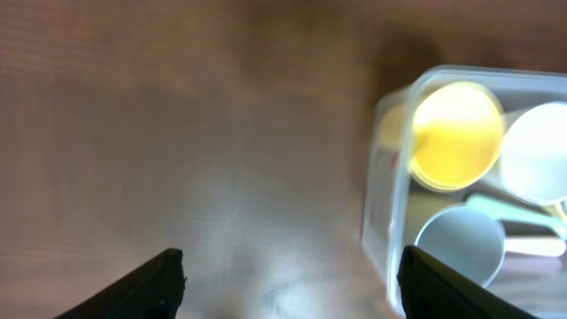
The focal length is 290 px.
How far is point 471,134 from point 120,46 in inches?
12.64

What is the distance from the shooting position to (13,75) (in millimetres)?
264

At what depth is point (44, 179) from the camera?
0.277m

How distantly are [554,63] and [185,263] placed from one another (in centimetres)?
44.6

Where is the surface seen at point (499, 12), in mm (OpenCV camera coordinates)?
(220, -152, 294)

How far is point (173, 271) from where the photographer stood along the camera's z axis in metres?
0.084

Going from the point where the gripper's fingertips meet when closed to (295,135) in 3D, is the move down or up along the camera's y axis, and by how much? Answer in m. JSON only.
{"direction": "up", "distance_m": 0.059}

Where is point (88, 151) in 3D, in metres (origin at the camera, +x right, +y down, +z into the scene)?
(-0.192, -0.008, 0.277)

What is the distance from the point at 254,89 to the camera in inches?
11.16

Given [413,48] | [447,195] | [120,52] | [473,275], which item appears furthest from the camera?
[447,195]

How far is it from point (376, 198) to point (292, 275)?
0.418ft

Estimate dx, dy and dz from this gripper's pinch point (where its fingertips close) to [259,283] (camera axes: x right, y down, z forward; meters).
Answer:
(-0.028, 0.100, 0.214)

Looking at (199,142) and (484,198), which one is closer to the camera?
(199,142)

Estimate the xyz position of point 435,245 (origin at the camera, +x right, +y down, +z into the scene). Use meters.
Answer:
(0.141, 0.081, 0.268)

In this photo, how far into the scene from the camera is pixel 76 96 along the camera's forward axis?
10.63 inches

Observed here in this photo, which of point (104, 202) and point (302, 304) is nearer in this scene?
point (104, 202)

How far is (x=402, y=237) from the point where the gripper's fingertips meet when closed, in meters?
0.165

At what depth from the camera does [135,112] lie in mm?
277

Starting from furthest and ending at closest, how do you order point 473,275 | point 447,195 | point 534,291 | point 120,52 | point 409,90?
point 534,291
point 447,195
point 120,52
point 473,275
point 409,90

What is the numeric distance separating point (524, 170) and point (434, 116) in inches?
3.14

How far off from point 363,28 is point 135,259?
329 mm

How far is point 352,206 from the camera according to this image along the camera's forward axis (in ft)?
1.008

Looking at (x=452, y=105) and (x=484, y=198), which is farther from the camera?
(x=484, y=198)

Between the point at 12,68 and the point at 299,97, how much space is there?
10.54 inches

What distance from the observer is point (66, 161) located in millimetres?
276

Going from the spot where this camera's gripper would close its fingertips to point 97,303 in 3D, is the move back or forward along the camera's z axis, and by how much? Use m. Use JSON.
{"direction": "back", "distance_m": 0.038}

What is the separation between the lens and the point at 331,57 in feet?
0.937
